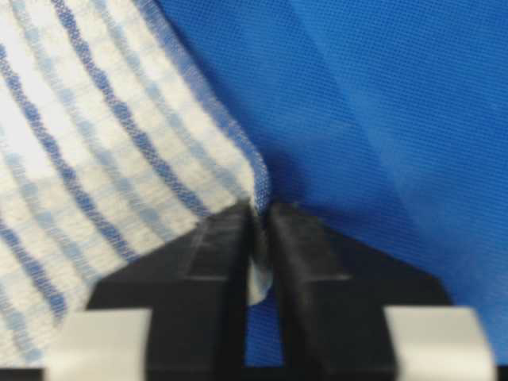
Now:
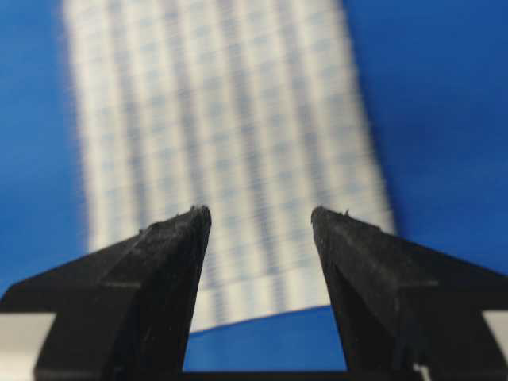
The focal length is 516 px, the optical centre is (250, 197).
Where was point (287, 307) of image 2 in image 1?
out of view
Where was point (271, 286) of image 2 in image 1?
out of view
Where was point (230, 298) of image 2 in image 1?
out of view
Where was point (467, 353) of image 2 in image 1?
on the gripper
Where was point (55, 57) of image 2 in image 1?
out of view
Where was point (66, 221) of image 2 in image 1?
out of view
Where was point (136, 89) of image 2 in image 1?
out of view
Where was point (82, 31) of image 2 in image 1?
out of view
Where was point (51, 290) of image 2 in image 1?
on the gripper
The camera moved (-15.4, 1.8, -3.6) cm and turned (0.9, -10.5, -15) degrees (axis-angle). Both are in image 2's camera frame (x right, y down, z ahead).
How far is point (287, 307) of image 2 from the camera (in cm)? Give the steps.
Match in image 1: out of view, so can't triangulate
Estimated depth ≈ 22.9 cm
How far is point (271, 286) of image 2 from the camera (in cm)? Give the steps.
Match in image 1: out of view, so can't triangulate
Estimated depth ≈ 23.1 cm
